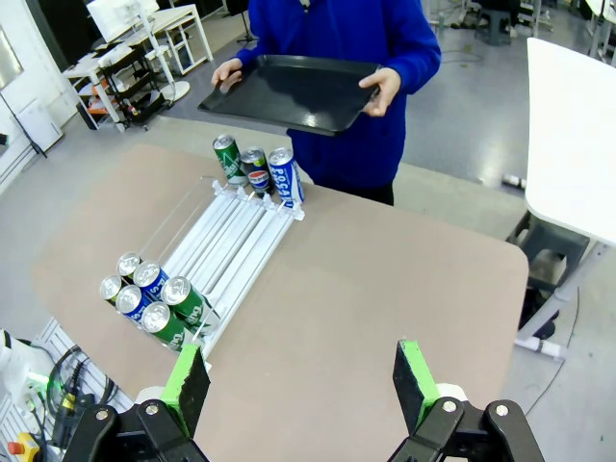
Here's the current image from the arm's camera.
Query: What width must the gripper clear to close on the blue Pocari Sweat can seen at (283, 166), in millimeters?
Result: roughly 49 millimetres
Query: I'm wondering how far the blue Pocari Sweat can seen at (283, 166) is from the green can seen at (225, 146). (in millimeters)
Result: roughly 155 millimetres
